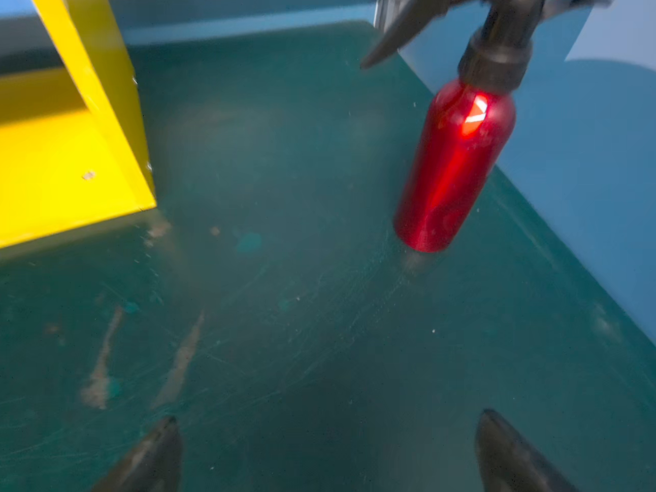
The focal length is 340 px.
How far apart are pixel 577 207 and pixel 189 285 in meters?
0.295

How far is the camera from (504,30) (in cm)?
15.3

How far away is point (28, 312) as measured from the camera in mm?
212

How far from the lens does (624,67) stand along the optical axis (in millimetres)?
233

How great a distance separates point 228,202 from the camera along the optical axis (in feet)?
0.896

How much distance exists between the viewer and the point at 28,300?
0.216 metres

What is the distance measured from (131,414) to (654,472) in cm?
28.4

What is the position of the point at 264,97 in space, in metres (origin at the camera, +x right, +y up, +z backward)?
(-0.066, 0.146, -0.353)

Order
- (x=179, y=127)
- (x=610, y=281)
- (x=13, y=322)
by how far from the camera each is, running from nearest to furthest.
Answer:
(x=13, y=322) → (x=610, y=281) → (x=179, y=127)

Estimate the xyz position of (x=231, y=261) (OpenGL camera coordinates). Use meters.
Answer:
(-0.069, -0.010, -0.244)

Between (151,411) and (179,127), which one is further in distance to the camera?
(179,127)

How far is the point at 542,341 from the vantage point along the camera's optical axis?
0.748 feet

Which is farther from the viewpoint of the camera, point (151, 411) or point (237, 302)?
point (237, 302)

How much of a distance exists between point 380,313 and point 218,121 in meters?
0.230

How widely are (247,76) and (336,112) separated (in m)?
0.111

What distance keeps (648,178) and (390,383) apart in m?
0.209

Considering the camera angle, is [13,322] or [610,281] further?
[610,281]

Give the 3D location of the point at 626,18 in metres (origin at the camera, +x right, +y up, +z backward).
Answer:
(0.200, 0.142, -0.228)

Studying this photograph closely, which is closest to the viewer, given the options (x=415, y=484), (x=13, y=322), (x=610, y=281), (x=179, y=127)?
(x=415, y=484)

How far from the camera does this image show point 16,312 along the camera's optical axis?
0.211 meters

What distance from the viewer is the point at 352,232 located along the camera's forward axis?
266 mm

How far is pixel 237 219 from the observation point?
0.264m

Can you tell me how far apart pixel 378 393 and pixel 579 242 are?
195mm
